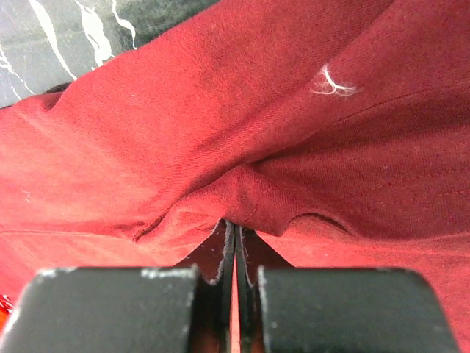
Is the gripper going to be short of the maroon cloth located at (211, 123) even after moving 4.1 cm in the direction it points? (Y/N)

N

